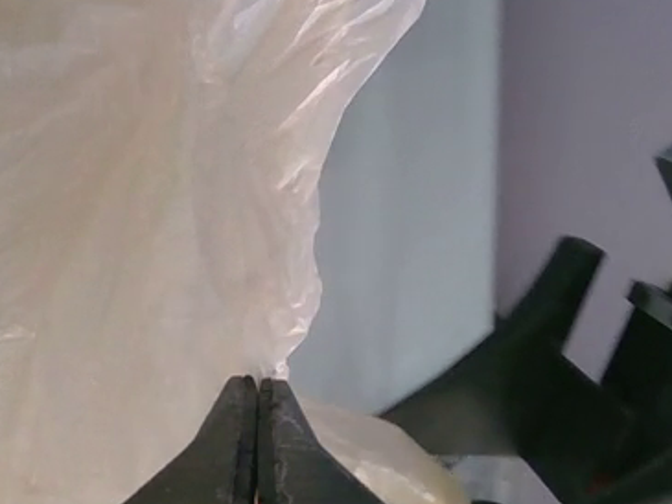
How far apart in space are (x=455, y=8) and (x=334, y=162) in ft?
0.641

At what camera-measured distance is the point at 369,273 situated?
1.935ft

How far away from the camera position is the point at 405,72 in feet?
1.973

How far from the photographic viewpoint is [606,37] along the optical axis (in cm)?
73.3

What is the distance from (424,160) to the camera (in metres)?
0.637

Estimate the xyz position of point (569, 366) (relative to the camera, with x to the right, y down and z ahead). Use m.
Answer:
(0.096, 0.048, 0.335)

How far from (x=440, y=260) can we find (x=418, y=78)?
15.5cm

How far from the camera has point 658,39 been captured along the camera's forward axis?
709mm

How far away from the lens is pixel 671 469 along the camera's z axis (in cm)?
25.0

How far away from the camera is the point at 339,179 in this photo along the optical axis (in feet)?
1.796

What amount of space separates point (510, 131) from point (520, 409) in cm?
50.8

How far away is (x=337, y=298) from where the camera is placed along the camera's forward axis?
1.840 feet

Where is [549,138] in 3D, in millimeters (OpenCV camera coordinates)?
(200, -106, 779)

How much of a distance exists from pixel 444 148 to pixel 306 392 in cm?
24.1

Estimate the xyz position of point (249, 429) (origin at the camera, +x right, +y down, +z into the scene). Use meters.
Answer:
(-0.013, 0.026, 0.113)

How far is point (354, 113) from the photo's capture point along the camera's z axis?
21.72 inches
